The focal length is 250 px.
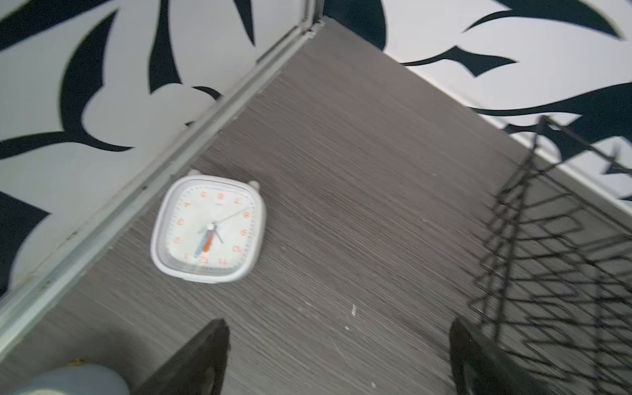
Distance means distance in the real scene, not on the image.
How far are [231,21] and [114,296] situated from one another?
33.3 cm

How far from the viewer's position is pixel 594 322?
11.90 inches

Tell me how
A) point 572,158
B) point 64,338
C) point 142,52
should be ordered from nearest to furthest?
point 64,338
point 142,52
point 572,158

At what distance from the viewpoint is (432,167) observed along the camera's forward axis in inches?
14.06

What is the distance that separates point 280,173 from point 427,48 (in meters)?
0.340

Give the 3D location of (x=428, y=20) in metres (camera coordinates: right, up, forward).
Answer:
(0.185, 0.272, 0.386)

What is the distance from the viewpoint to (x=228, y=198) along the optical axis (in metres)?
0.251

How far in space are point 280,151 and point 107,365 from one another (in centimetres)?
25.3

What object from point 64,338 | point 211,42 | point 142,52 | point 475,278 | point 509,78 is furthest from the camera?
point 509,78

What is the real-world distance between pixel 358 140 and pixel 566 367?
14.67 inches

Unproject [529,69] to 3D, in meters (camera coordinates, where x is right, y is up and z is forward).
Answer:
(0.336, 0.188, 0.355)

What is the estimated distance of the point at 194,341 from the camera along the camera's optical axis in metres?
0.081

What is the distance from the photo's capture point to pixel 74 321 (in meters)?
0.239

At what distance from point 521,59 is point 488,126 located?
0.100 meters

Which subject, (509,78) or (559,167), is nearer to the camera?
(509,78)

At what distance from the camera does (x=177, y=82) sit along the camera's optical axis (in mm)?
321

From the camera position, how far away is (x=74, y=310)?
242mm

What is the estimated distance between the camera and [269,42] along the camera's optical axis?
0.443 metres

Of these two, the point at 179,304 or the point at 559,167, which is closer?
the point at 179,304

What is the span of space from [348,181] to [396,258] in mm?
110

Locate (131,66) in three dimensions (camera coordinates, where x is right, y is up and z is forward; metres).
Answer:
(-0.184, 0.124, 0.263)

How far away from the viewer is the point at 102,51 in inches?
9.22

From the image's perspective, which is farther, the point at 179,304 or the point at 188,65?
the point at 188,65
